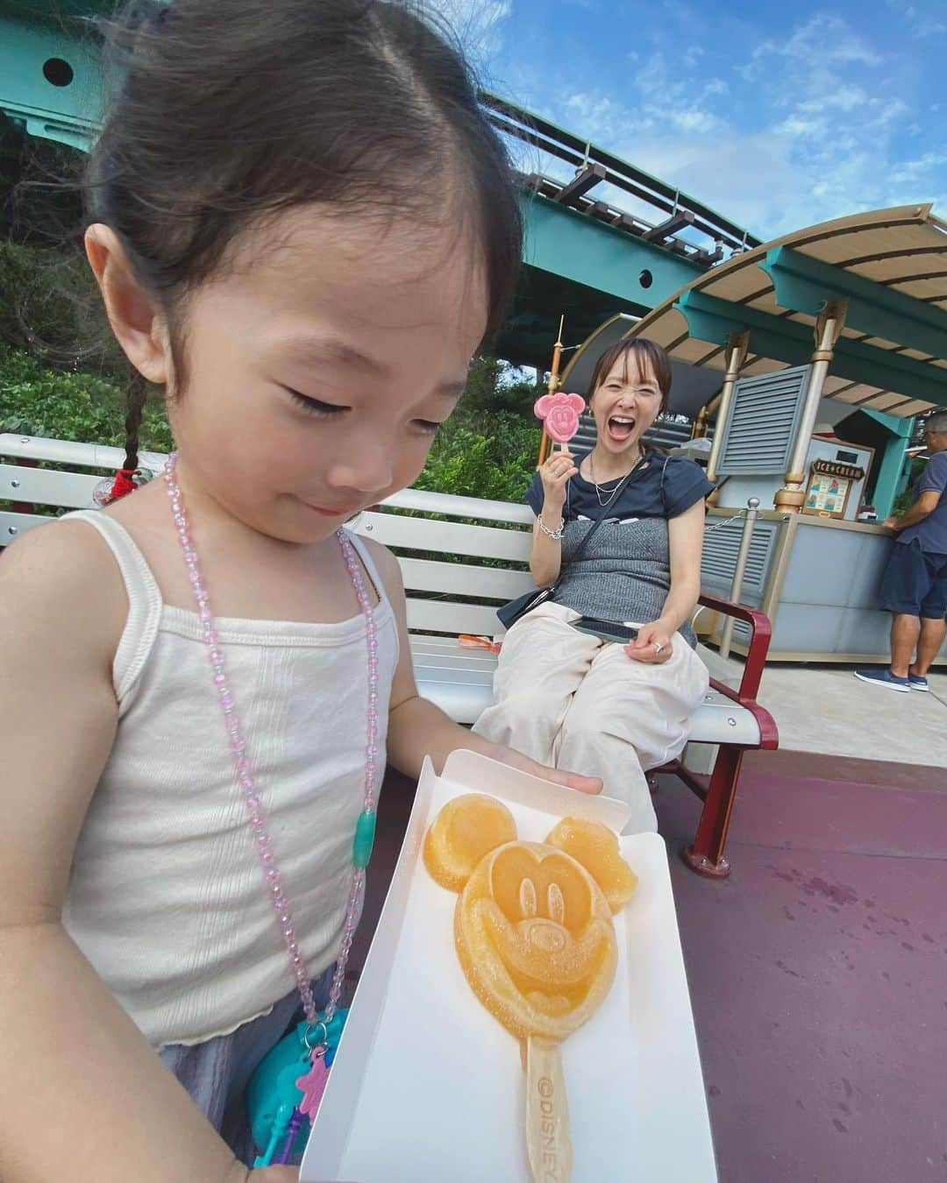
Q: distance from camera to the beige trousers (inches)?
A: ~53.1 in
Q: What's the z-distance of the spot at (624, 412) from the camera (inches)?
A: ~68.2 in
Q: Estimate how far from the lens the laughing woman is. Give it in inches.
A: ~65.4 in
Q: Along the viewing direction, how far away is the spot at (351, 410) (inches)?
A: ~20.7 in
Q: 40 in: is the spot at (216, 699) farther than that from the camera? Return a boolean.
A: False
Q: Depth to the spot at (217, 582), please. Give it in inches.
A: ~22.6 in
Q: What is the true 3D distance from the spot at (216, 699) to the beige trousers seen at (592, 706) (inches)?
A: ~35.7 in
